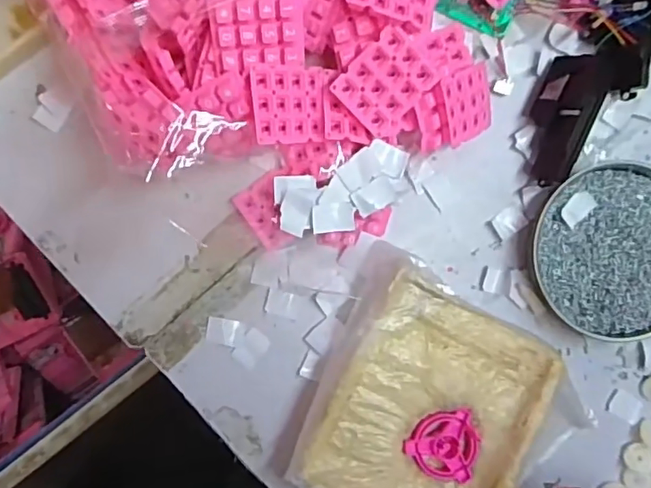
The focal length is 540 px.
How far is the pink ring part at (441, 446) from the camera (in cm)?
41.2
